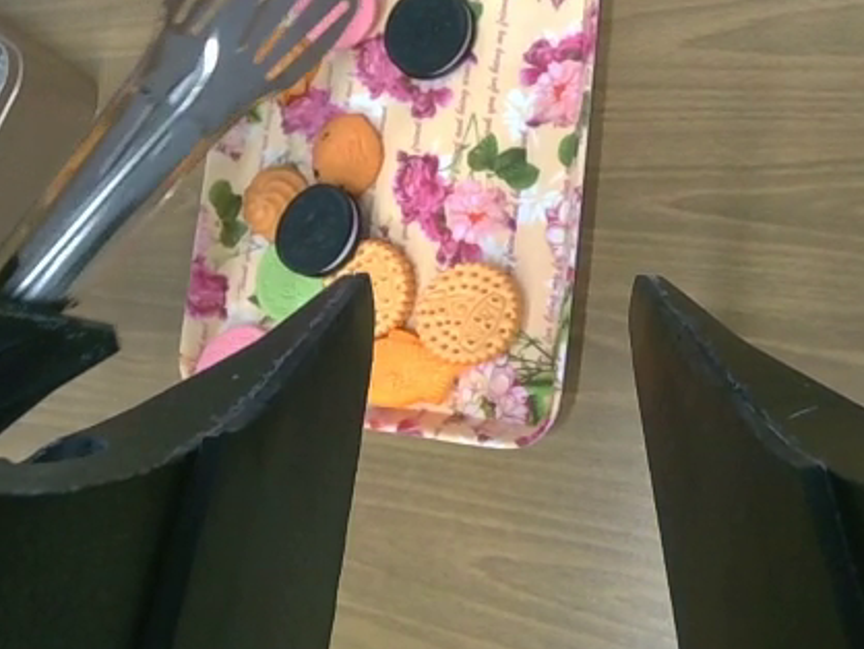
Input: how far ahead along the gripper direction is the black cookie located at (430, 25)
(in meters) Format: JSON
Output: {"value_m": 0.252}
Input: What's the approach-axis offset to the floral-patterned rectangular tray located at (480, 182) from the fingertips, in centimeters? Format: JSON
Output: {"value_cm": 18.6}
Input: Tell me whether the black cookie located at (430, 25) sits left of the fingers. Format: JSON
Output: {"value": true}
